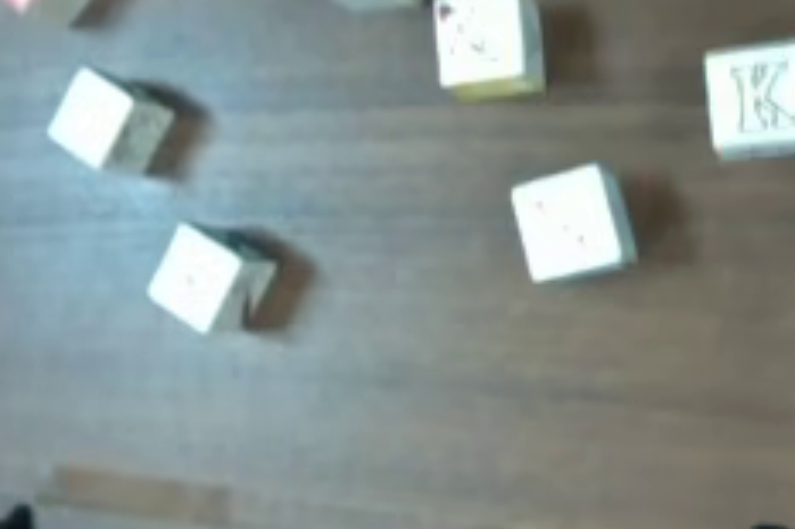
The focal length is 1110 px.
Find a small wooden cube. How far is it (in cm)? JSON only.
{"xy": [489, 49], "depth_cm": 36.3}
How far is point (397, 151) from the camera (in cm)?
40.3
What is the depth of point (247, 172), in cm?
42.6
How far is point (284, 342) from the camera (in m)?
0.412
